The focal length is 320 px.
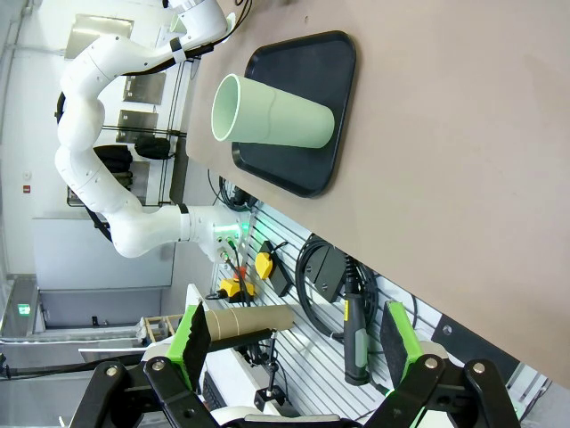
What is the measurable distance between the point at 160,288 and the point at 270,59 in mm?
4521

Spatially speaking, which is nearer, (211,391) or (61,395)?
(211,391)

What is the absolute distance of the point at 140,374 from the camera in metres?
0.098

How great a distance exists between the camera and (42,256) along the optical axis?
11.279ft

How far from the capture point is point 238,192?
95.5 cm

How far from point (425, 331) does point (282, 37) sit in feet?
1.973

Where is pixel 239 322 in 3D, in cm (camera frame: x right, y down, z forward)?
(-10.4, 22.2, 69.4)

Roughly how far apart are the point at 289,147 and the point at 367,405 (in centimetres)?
52.7

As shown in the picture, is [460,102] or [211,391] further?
[211,391]

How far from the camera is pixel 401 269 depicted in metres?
0.361

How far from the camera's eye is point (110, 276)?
4052 millimetres

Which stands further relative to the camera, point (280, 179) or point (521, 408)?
point (280, 179)

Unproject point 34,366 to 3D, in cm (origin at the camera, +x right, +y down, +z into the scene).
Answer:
(-265.0, 150.7, 240.1)

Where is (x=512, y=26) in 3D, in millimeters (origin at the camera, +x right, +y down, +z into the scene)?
(232, -201, 225)

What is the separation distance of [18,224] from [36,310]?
123.0 cm

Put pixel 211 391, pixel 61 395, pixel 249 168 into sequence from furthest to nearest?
pixel 61 395
pixel 211 391
pixel 249 168

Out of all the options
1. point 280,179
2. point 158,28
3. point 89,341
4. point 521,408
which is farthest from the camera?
point 158,28

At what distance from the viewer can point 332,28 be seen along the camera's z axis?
45.0 cm

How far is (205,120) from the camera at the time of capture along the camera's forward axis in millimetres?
896

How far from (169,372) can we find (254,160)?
0.586 meters

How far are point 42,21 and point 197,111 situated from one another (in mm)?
3940

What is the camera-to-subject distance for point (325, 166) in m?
0.472

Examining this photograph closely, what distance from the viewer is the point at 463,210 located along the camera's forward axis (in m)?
0.296
